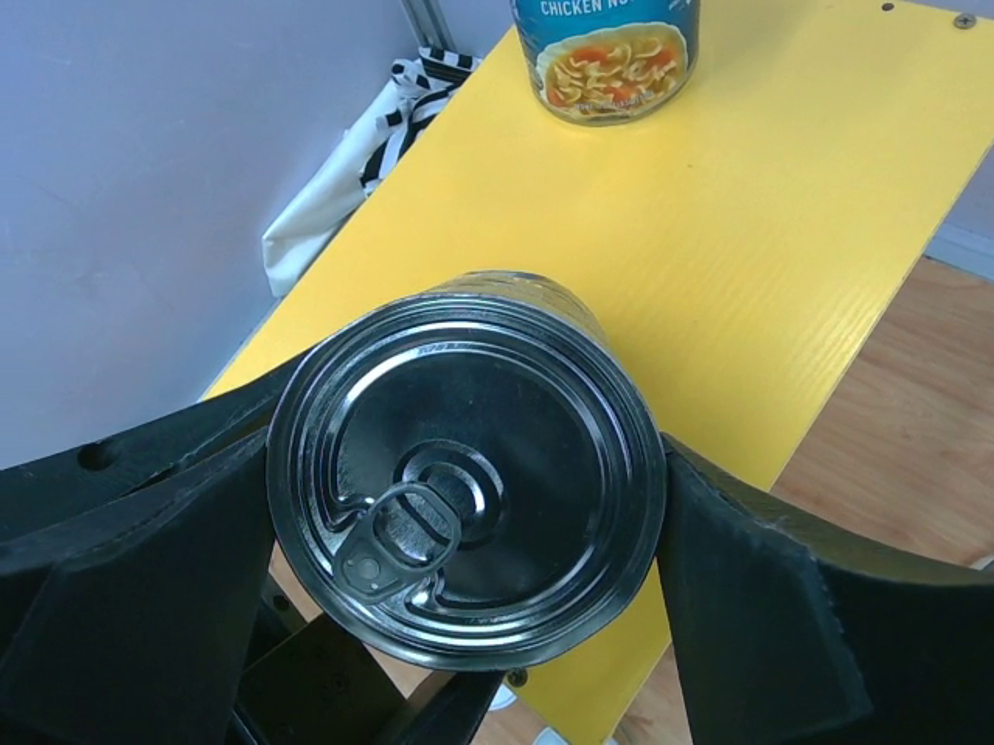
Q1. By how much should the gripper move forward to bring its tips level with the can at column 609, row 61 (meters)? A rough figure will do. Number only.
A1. 0.19

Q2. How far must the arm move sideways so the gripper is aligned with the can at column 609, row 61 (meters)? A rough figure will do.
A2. 0.06 right

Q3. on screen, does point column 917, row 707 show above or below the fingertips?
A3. below

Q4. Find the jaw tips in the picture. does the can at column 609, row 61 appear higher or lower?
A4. higher

